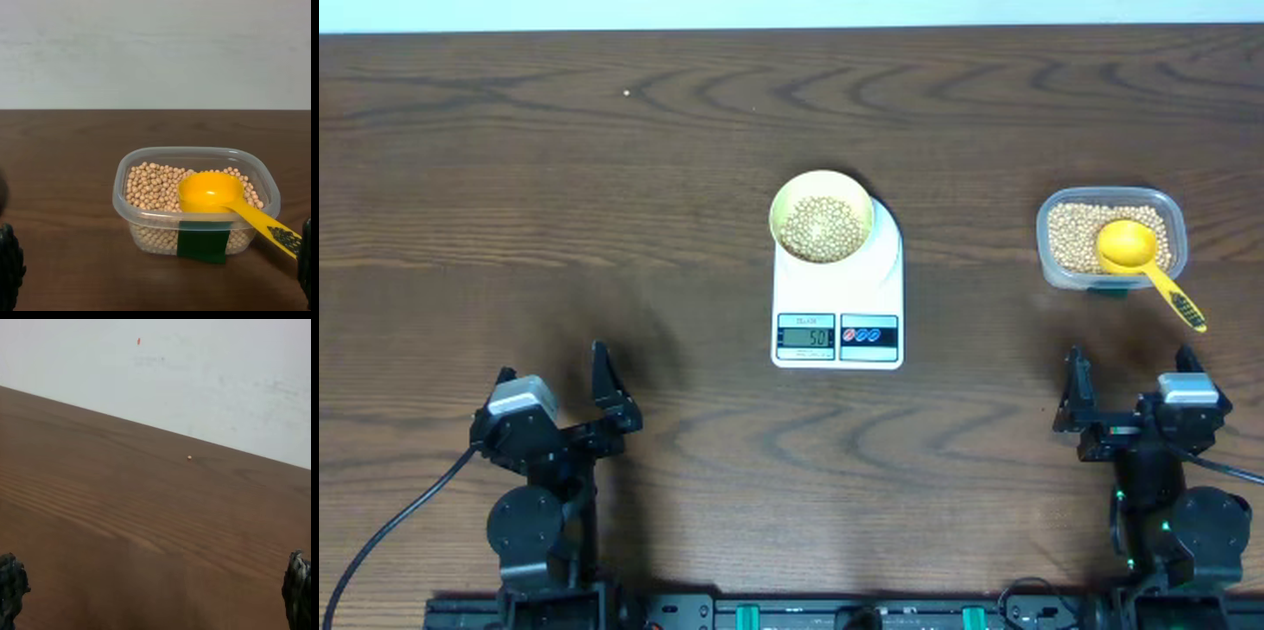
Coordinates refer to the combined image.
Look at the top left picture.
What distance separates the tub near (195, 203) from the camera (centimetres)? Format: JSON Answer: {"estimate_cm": 26.3}
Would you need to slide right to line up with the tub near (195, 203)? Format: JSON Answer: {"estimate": true}
